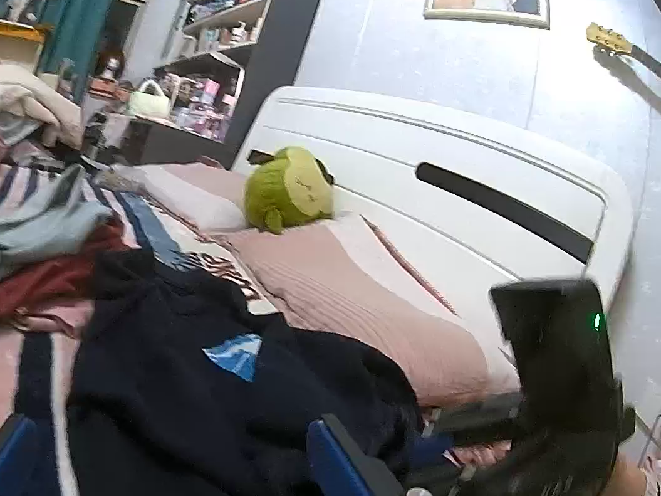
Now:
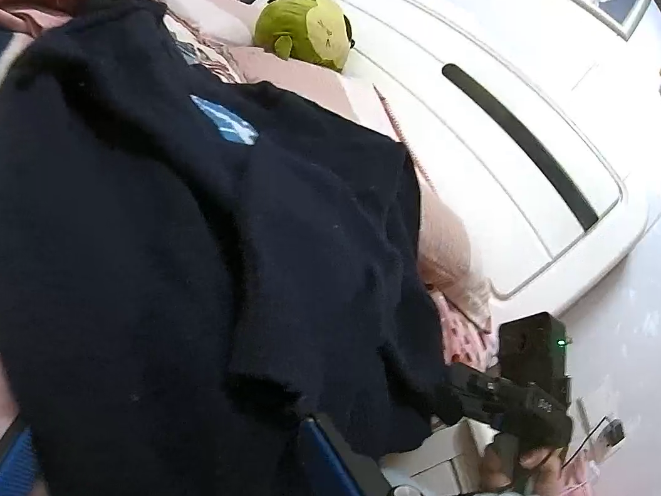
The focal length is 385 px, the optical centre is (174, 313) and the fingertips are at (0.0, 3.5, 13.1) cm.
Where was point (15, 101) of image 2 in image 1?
[81, 437]
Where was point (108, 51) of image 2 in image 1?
[135, 361]
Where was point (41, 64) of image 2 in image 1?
[88, 403]
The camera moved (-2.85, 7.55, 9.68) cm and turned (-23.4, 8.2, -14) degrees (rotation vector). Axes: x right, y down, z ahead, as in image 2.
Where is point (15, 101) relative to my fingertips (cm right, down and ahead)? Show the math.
Match in image 1: (81, 437)
Lens distortion: too large to triangulate
Depth by eye: about 17.0 cm
Right of the camera: about -8.5 cm
Down from the camera: about -11.4 cm
Offset = (right, down, depth) - fingertips = (-8.5, -11.4, 17.0) - (0.0, 3.5, 13.1) = (-8.5, -14.9, 3.9) cm
Between the fingers? no
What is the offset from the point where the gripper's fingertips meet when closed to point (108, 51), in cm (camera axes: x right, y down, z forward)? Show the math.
Match in image 1: (135, 361)
Lens distortion: too large to triangulate
Depth by eye: about 22.1 cm
Right of the camera: about -4.6 cm
Down from the camera: about -18.4 cm
Offset = (right, down, depth) - fingertips = (-4.6, -18.4, 22.1) - (0.0, 3.5, 13.1) = (-4.6, -21.9, 9.0) cm
Between the fingers? no
